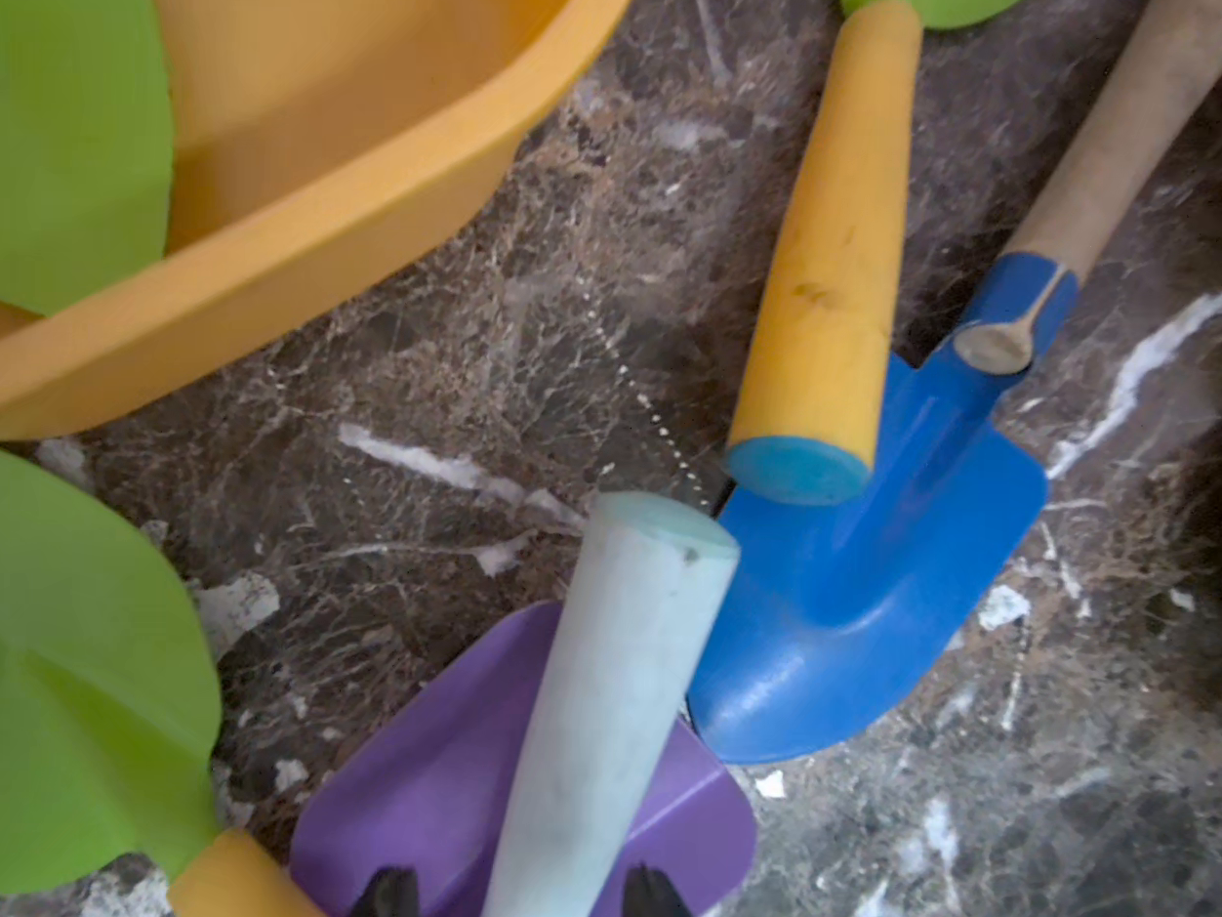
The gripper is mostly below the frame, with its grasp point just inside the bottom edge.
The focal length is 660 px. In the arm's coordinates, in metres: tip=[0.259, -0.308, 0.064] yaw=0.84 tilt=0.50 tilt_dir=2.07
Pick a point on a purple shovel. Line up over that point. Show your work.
Purple shovel: pixel (434, 770)
Where the gripper would land: (492, 817)
Gap right in the image ≈ -0.010 m
Gap up in the image ≈ 0.007 m
Image right, in the arm's axes = (cos(yaw), sin(yaw)) = (cos(0.84), sin(0.84)) = (0.667, 0.745)
Image up, in the arm's axes = (-sin(yaw), cos(yaw)) = (-0.745, 0.667)
Move = gap right × image right + gap up × image up = -0.010 × (0.667, 0.745) + 0.007 × (-0.745, 0.667) = (-0.012, -0.003) m
Goal = tip + move = (0.259, -0.308) + (-0.012, -0.003) = (0.247, -0.311) m
Length of the move = √((-0.012)² + (-0.003)²) = 0.012 m
Lined up already (within 0.02 m)? 0.012 < 0.02, so yes
